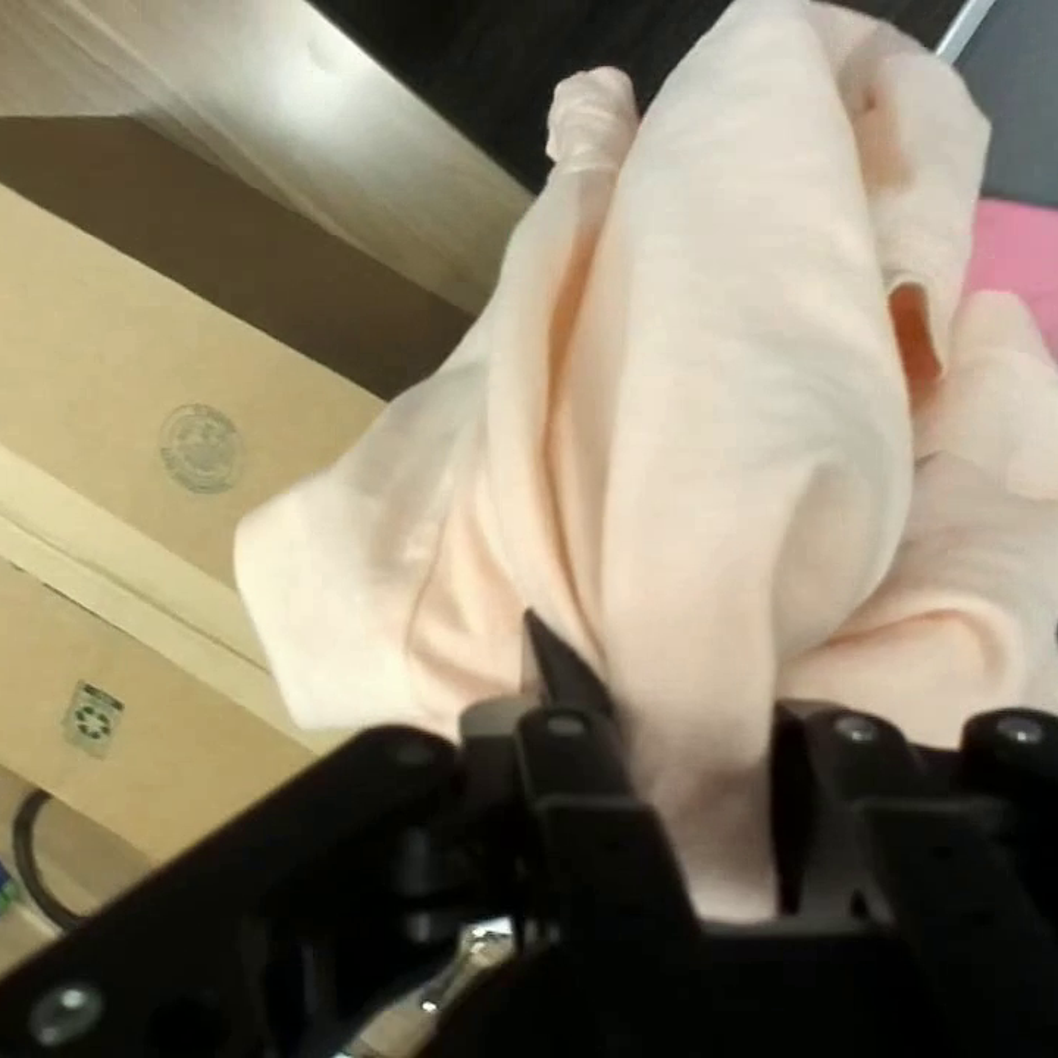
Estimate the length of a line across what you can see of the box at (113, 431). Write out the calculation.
Physical span ≈ 44.7 cm
Opposite edges: (9, 767), (199, 159)
Apparent span = √((199 - 9)² + (767 - 159)²) = 637 px
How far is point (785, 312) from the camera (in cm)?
16.6
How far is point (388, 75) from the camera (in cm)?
77.3
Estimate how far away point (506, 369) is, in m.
0.178
